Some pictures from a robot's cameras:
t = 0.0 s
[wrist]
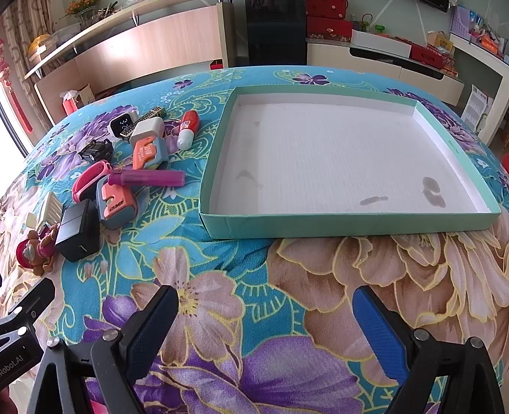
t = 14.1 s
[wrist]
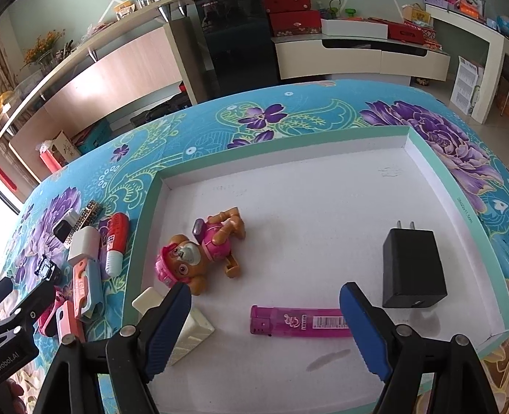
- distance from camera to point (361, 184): 0.20 m
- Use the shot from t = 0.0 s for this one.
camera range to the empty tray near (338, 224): 0.15 m
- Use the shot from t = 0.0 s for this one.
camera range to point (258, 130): 0.26 m
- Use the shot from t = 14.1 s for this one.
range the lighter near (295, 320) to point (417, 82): 1.90 m
